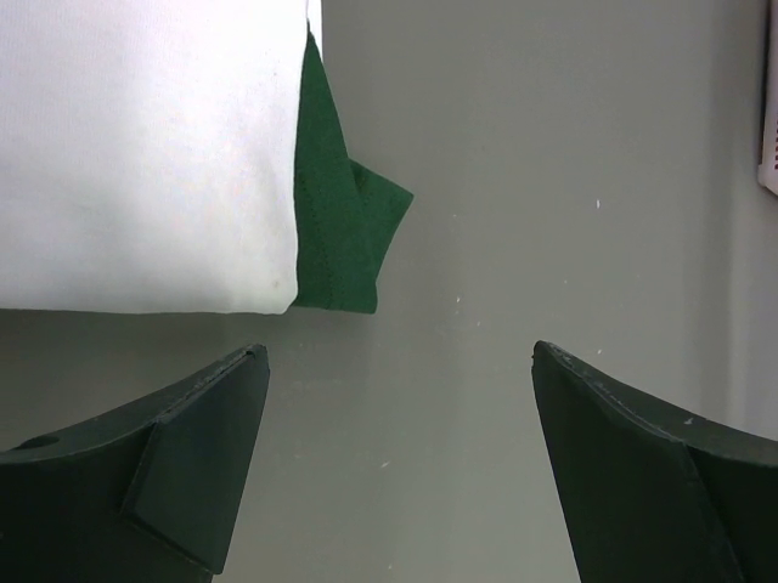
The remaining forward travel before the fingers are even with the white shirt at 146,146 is 0.037 m.
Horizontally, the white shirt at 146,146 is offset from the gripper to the left.
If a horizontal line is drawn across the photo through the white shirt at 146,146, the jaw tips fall below it.
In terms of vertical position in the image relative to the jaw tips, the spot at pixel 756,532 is further down.
